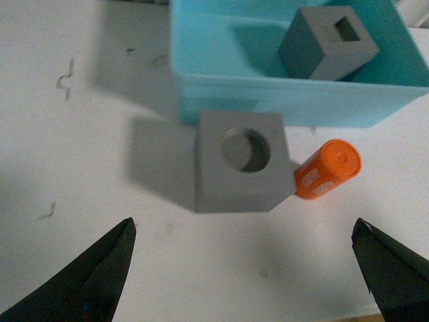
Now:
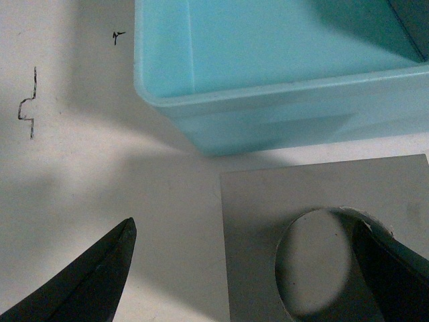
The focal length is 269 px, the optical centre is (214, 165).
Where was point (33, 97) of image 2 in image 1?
[69, 76]
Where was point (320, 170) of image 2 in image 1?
[242, 113]
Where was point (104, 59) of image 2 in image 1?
[121, 62]
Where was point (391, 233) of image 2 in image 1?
[267, 138]
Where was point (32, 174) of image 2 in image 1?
[66, 120]
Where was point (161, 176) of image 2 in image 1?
[155, 130]
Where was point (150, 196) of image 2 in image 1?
[147, 140]
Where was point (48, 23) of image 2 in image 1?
[82, 33]
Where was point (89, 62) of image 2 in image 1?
[110, 61]
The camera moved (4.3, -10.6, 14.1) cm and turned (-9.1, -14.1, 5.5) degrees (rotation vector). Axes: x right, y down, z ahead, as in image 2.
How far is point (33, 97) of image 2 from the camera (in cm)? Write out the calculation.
Match in image 1: (69, 76)
Lens distortion: small
Without the rotation = (69, 76) rotated by (9.1, 14.1, -5.5) degrees = (131, 48)
Disparity in x = 131 − 33 = 98 px
Pixels from centre = 131 − 214 = -83 px
Depth = (focal length × move right − pixels from centre × move ahead) / disparity = (269 × 4.3 − (-83) × 14.1) / 98 = (1156.7 − (-1170.3)) / 98 = 2327 / 98 = 23.7 cm
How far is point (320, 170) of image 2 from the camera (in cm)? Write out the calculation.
Match in image 1: (242, 113)
Lens distortion: small
Without the rotation = (242, 113) rotated by (9.1, 14.1, -5.5) degrees = (307, 56)
Disparity in y = 56 − 170 = -114 px
Pixels from centre = 56 − 165 = -109 px
Depth = (focal length × move down − pixels from centre × move ahead) / disparity = (269 × (-10.6) − (-109) × 14.1) / (-114) = (-2851.4 − (-1536.9)) / (-114) = -1314.5 / (-114) = 11.5 cm
